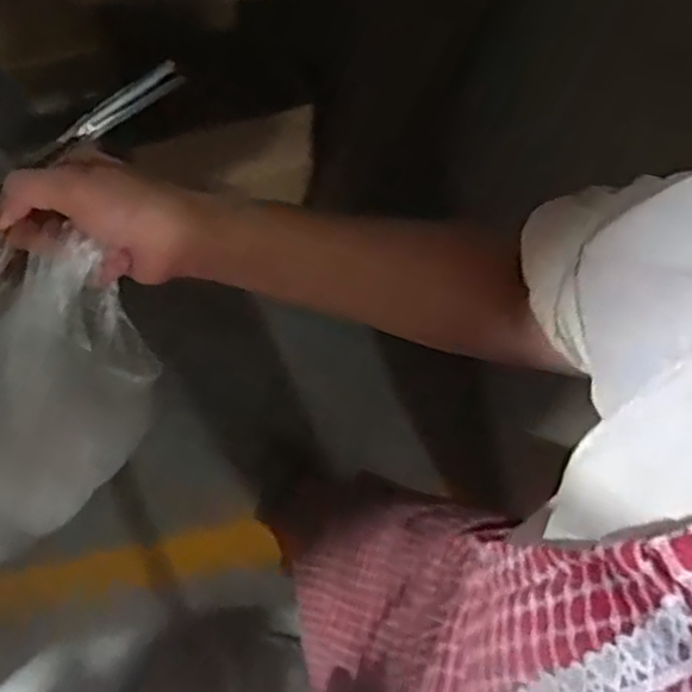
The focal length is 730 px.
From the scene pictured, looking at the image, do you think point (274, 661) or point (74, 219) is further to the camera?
point (274, 661)

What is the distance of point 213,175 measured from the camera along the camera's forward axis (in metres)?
1.400

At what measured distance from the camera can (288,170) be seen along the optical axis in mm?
1461

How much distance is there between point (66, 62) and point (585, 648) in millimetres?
1679

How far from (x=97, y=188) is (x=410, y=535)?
1.293 ft

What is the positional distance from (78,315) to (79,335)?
0.040 ft

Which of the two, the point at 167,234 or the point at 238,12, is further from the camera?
the point at 238,12

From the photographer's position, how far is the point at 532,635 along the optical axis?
0.266m

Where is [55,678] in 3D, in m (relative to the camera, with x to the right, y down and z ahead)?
(-0.492, 0.546, 1.222)

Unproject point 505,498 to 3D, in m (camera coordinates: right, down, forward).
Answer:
(0.253, 0.247, 1.336)

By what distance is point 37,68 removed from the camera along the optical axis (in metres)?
1.572

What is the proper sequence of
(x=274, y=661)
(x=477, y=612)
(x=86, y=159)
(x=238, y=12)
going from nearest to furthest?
(x=477, y=612)
(x=86, y=159)
(x=274, y=661)
(x=238, y=12)

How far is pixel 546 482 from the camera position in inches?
52.07

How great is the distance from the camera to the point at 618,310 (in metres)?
0.307

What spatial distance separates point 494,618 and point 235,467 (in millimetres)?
1053

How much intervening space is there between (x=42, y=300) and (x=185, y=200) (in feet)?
0.331

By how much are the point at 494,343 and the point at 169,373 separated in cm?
87.8

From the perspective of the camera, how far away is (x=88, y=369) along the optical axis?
0.432m

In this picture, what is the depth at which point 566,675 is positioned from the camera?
0.249 m

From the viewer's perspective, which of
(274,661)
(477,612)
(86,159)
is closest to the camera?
(477,612)

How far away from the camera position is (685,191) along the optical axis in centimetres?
26.2

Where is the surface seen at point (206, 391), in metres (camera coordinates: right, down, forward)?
(-0.251, 0.073, 1.267)
